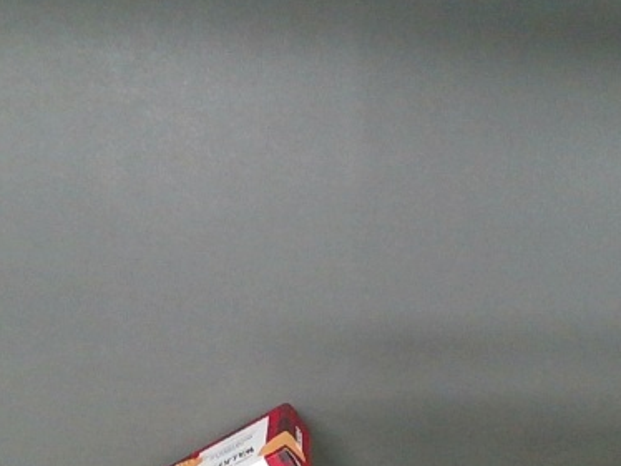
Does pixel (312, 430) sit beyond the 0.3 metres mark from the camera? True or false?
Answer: true
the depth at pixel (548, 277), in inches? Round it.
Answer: Around 22 inches.
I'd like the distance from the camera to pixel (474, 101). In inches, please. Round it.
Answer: I'd say 22 inches.
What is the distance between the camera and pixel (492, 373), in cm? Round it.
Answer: The depth is 57 centimetres.
